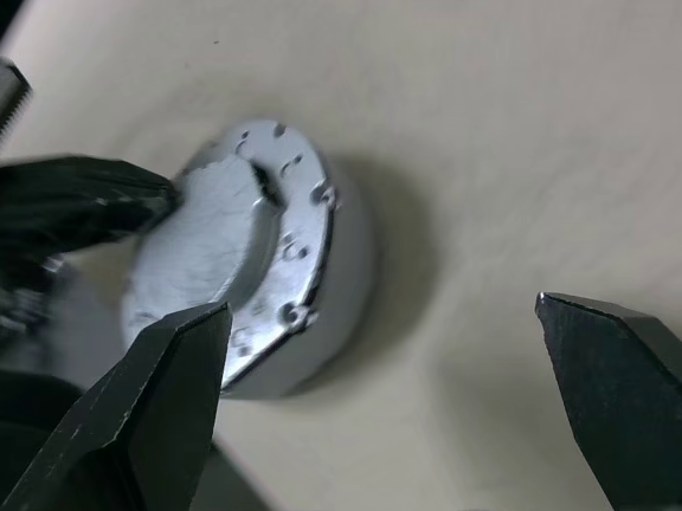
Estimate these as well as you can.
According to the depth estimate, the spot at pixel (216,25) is 26.9cm from the camera.
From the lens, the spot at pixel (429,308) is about 14.2cm away.
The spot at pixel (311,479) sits 14.6cm from the camera.
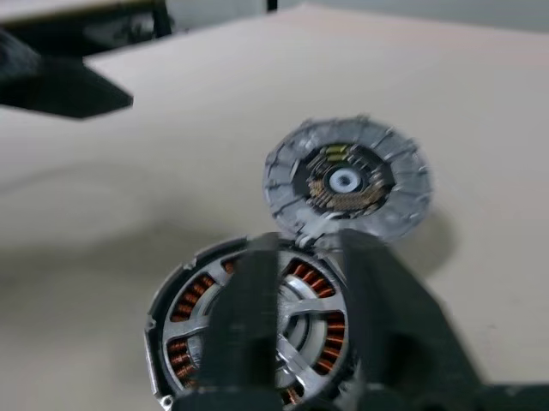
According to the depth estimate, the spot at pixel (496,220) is 20.6cm from the camera.
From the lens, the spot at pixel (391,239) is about 16.0cm away.
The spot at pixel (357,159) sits 18.7cm from the camera.
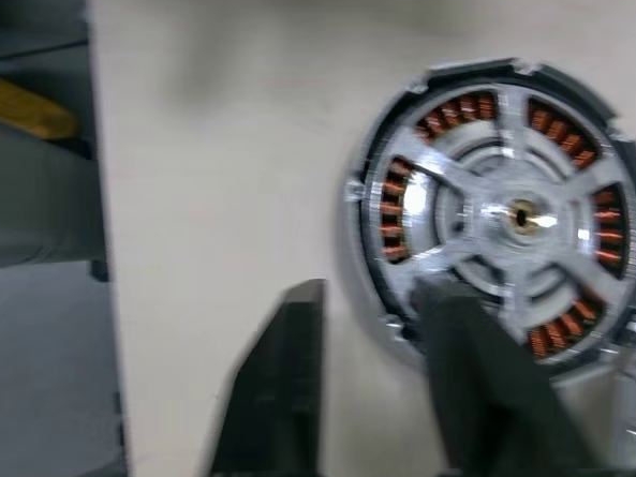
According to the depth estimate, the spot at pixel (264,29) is 13.8cm from the camera.
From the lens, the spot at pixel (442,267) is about 11.5cm away.
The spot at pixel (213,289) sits 12.6cm from the camera.
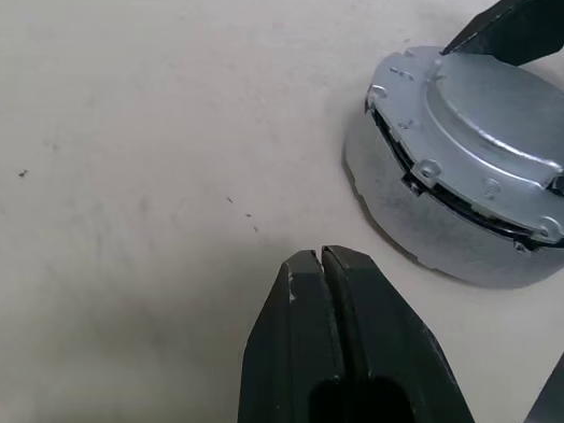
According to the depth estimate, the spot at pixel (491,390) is 12.3cm from the camera.
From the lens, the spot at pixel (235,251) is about 12.5cm away.
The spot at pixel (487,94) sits 13.1cm from the camera.
